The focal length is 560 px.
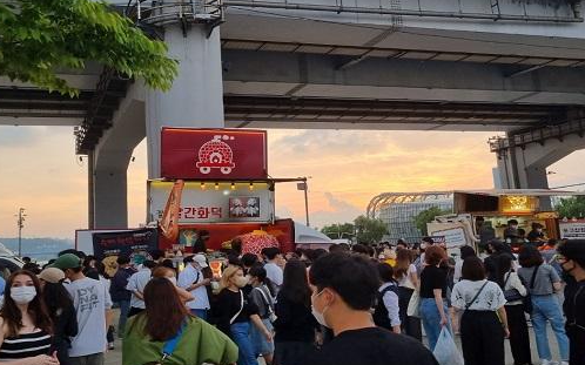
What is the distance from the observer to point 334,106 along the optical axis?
31831mm

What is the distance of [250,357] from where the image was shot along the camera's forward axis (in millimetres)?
7213

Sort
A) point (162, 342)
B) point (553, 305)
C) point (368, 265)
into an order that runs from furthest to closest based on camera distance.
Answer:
point (553, 305) > point (162, 342) > point (368, 265)

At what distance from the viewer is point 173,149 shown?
53.8ft

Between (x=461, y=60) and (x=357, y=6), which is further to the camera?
(x=461, y=60)

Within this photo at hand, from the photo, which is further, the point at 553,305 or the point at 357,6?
the point at 357,6

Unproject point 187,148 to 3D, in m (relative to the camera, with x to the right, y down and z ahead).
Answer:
(-3.18, -1.03, 16.58)

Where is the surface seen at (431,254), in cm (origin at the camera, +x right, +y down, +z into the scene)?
(201, 103, 829)

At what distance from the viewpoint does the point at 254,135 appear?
17653mm

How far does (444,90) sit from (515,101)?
6264mm

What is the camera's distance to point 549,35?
22.3 metres

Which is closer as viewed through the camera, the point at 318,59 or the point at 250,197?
the point at 250,197

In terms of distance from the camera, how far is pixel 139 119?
996 inches

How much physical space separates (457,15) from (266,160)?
940 cm

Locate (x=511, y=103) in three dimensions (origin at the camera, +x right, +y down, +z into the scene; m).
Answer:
(12.97, -4.71, 33.63)

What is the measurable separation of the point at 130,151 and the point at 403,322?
26.1 metres

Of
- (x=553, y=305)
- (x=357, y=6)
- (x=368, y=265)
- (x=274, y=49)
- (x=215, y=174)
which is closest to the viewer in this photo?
(x=368, y=265)

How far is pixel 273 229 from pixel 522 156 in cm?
2938

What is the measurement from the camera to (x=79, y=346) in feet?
19.2

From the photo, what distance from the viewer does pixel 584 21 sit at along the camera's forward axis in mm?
22848

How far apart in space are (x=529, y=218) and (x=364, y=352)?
23946mm

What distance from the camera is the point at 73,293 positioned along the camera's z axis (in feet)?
19.4

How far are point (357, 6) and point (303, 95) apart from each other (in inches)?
301
